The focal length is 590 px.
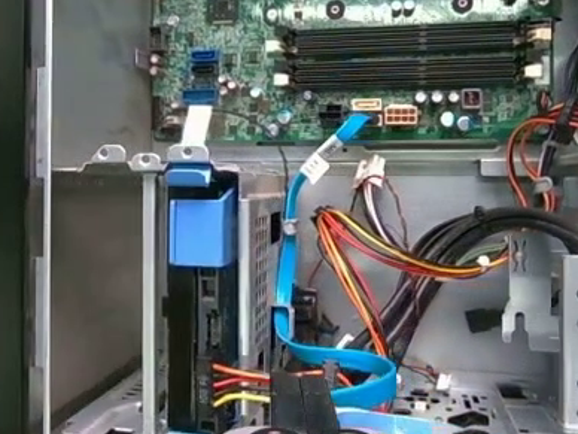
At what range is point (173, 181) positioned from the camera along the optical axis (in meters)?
0.228

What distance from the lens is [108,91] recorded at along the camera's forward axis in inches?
12.97

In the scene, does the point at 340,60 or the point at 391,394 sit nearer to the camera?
the point at 391,394

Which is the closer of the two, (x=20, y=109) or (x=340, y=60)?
(x=20, y=109)

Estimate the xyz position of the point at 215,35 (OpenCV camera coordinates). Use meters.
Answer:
(-0.047, -0.117, 0.369)

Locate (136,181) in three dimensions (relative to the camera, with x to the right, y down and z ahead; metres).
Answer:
(-0.097, -0.023, 0.369)

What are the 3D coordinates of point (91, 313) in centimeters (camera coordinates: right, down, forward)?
(-10.5, 5.1, 31.2)

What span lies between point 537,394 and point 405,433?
9.05 inches

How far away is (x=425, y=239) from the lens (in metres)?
0.325

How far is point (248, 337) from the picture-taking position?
24.4 centimetres

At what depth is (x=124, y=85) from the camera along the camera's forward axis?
348mm

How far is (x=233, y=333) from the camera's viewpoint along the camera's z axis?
0.244m

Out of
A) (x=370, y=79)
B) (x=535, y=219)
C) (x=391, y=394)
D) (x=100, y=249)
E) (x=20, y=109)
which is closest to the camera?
(x=391, y=394)

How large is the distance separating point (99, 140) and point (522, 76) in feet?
0.797

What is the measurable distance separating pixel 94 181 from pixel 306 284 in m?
0.146

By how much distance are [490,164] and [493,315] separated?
0.089m

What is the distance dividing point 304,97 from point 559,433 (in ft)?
0.742

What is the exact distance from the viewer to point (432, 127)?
0.349 m

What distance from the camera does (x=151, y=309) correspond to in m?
0.240

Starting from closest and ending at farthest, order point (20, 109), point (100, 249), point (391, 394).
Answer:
point (391, 394) → point (20, 109) → point (100, 249)

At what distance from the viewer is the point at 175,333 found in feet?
0.789

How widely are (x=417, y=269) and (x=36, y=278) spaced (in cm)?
17.7

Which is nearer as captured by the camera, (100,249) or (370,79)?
(100,249)
